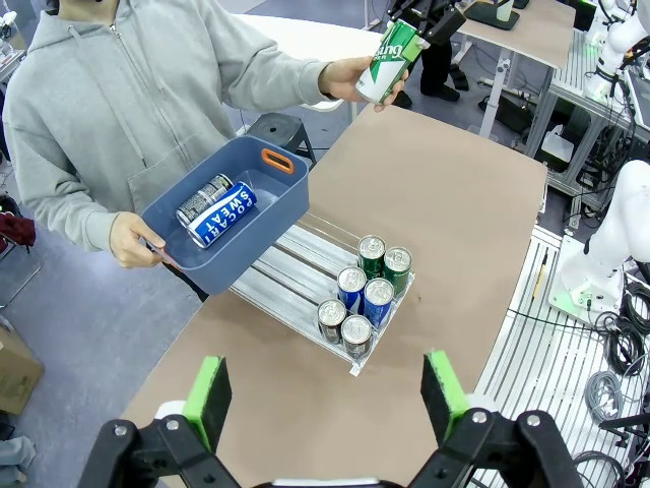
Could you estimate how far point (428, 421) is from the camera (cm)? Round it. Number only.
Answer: 63
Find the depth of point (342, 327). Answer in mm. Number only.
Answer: 611
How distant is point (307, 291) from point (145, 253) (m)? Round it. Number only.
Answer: 0.36
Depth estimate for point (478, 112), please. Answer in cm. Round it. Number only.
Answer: 243
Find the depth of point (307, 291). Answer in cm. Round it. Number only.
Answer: 78
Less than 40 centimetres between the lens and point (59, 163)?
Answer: No.
